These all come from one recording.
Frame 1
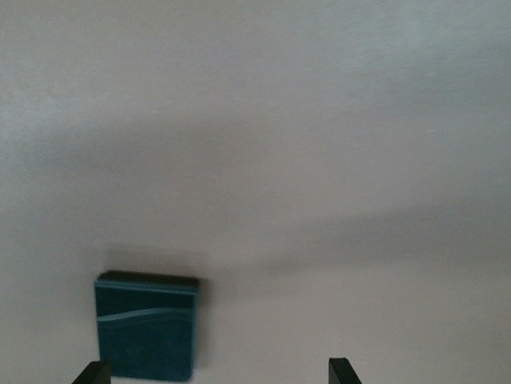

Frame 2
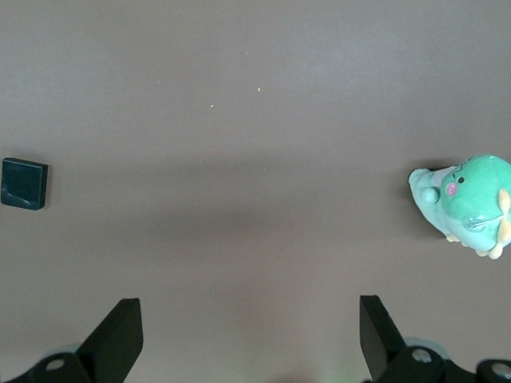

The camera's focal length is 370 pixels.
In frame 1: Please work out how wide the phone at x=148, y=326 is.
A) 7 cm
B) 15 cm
A)
